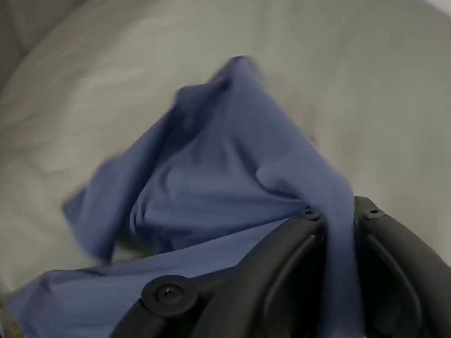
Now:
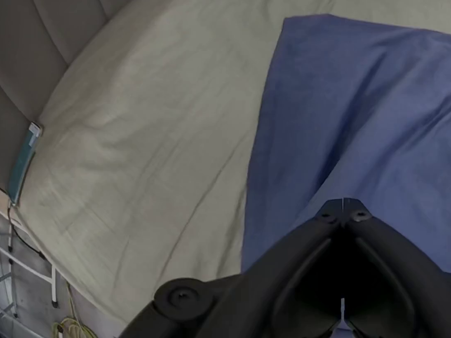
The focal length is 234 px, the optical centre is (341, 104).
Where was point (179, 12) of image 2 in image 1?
[155, 28]
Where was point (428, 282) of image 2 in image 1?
on the gripper
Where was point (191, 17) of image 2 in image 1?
[167, 42]
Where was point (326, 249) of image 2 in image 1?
on the gripper
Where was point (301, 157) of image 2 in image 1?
hidden
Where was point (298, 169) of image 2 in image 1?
hidden
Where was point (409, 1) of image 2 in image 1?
[411, 80]
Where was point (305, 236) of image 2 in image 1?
on the gripper
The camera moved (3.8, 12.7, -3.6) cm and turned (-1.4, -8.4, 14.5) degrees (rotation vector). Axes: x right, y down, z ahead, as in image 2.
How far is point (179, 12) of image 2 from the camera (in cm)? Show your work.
Match in image 1: (155, 28)
Lens distortion: too large to triangulate
Estimated depth ≈ 38.2 cm
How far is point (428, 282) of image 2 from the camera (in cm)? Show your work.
Match in image 1: it moves with the camera, so can't triangulate
Estimated depth ≈ 5.0 cm
